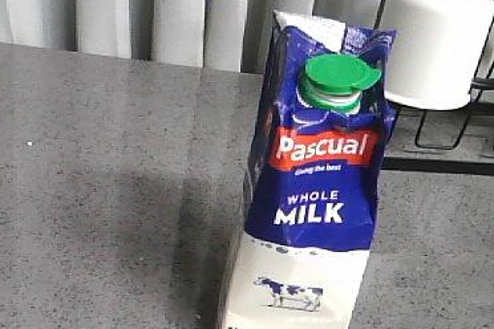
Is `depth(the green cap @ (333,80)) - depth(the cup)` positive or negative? negative
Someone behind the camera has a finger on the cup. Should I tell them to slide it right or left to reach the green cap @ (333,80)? left
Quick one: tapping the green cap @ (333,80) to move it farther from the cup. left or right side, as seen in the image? right
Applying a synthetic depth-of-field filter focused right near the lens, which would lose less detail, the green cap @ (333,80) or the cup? the green cap
